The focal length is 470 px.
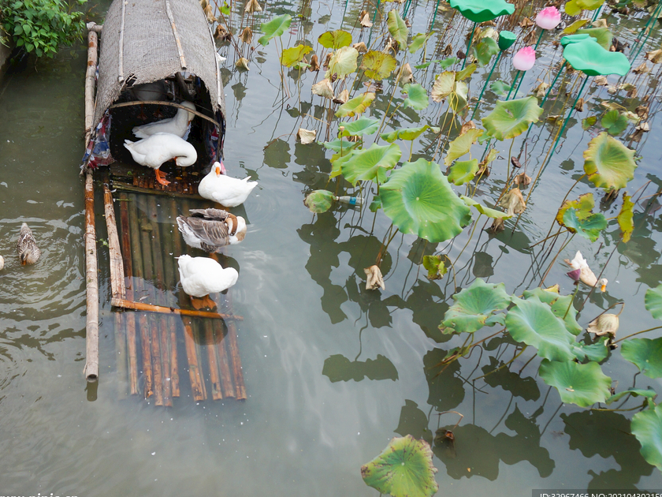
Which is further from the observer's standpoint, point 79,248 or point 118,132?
point 118,132

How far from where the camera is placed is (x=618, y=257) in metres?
6.15

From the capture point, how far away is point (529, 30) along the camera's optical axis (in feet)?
36.7

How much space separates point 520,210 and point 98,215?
475 centimetres

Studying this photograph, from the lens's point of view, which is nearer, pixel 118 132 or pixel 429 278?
pixel 429 278

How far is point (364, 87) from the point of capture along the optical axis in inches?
341

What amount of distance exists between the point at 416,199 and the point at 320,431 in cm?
218

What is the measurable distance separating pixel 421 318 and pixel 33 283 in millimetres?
3785

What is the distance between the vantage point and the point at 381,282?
4.97m

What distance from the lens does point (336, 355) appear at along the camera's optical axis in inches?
176

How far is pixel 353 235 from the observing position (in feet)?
19.0

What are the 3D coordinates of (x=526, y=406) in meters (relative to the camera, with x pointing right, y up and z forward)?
(1.77, -1.43, 4.36)

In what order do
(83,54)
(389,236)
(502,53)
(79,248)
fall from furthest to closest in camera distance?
(502,53)
(83,54)
(389,236)
(79,248)

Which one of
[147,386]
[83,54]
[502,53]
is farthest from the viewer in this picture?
[502,53]

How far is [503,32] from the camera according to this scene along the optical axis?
7.38 metres

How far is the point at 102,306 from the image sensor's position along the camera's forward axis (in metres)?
4.25

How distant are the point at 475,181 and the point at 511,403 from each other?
3.41 meters

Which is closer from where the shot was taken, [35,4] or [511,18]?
[35,4]

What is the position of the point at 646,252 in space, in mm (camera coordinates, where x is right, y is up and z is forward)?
(4142, -46, 6349)

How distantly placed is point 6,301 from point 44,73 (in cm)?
463

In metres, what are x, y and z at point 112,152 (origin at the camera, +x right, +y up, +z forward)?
(-2.76, 1.21, 5.84)

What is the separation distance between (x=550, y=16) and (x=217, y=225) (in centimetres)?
553

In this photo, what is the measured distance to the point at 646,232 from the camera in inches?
262
